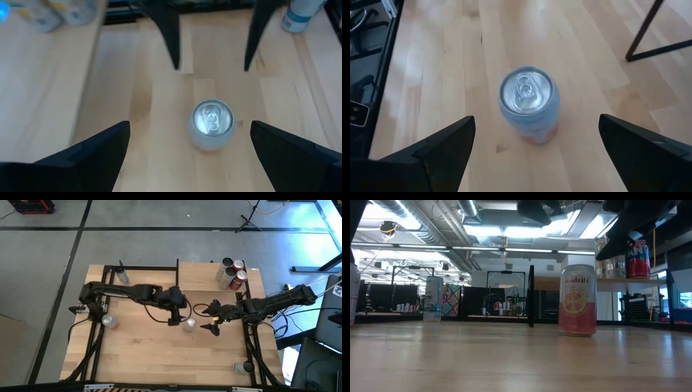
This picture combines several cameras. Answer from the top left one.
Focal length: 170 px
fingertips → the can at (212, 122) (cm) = 12.6
